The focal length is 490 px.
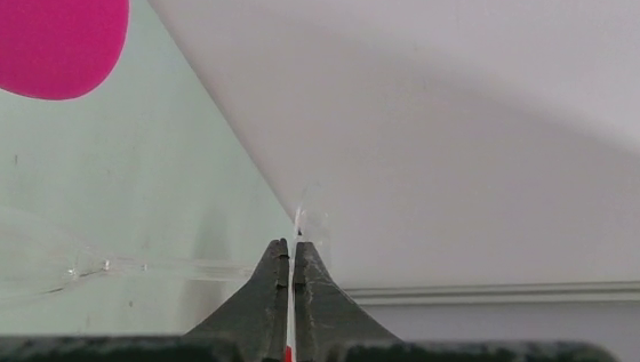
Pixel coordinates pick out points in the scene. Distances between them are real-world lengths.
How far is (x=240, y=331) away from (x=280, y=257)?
0.047m

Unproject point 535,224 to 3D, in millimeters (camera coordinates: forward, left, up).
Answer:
(712, -306, -62)

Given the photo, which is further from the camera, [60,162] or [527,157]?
[527,157]

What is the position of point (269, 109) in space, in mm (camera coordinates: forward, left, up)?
(548, 57, 80)

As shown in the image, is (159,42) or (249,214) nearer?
(159,42)

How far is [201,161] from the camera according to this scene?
1.636ft

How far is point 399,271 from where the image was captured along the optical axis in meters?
0.884

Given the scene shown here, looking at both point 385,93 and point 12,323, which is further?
point 385,93

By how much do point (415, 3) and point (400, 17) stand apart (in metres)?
0.018

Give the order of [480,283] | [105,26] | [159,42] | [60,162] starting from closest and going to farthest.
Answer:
[105,26] < [60,162] < [159,42] < [480,283]

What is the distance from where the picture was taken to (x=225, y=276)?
0.528 meters

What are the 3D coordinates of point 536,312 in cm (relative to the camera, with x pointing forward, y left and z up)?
(88.8, -38.6, -23.6)

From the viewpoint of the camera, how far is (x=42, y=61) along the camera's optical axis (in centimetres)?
11.0

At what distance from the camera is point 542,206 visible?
2.204 feet

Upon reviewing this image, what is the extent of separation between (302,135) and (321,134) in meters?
0.023

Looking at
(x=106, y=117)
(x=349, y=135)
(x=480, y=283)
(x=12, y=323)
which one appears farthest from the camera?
(x=480, y=283)

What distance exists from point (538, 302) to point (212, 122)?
68.6 cm

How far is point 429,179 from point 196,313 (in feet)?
1.114

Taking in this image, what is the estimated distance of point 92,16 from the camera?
0.416 ft

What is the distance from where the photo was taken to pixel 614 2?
40.8cm

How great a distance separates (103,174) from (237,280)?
0.240 meters

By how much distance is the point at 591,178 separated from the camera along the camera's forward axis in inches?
24.01

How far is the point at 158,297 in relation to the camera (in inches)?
16.03
